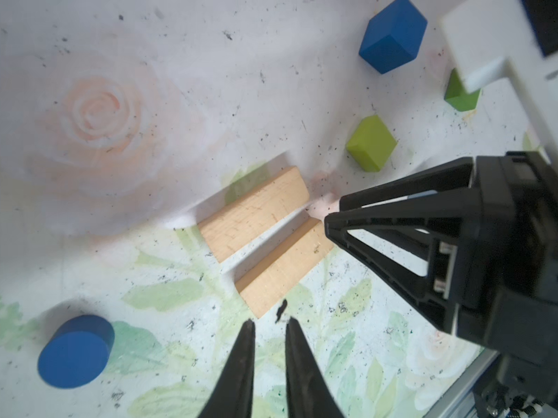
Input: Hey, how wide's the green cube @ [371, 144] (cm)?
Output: 3.3
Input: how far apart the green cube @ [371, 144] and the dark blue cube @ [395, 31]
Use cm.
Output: 7.2
